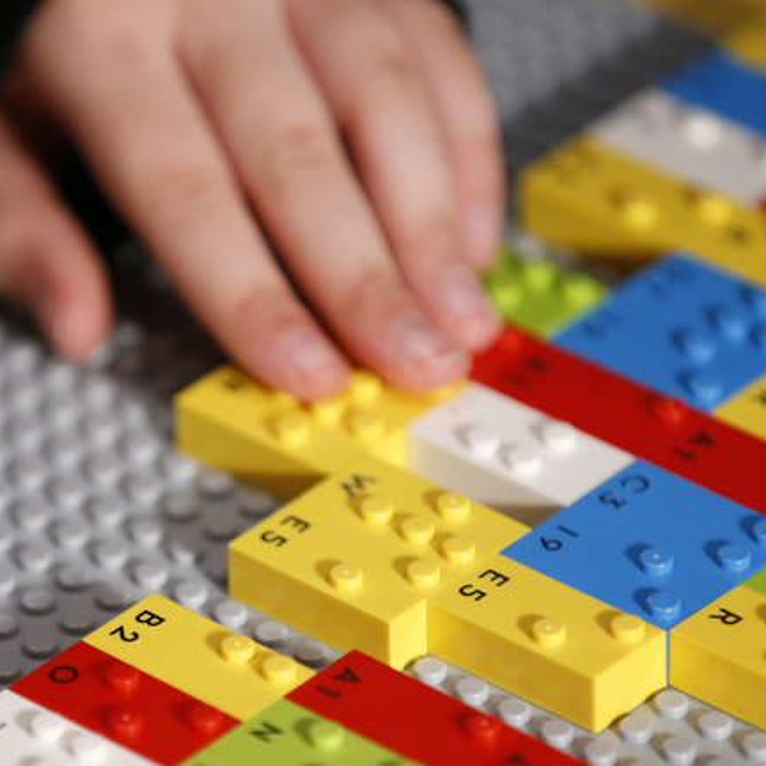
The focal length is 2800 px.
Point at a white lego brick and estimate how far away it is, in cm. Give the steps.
Position in the image: (509, 454)
Edges: (410, 433), (614, 474)
Apparent size = √((614 - 410)² + (474 - 433)²) = 208 px
Real size ≈ 3.5 cm
Distance = focal length × real size / apparent size = 2800 × 3.5 / 208 = 47.1 cm
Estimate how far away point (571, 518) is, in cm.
44.6
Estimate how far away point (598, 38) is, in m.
0.614
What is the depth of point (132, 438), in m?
0.488
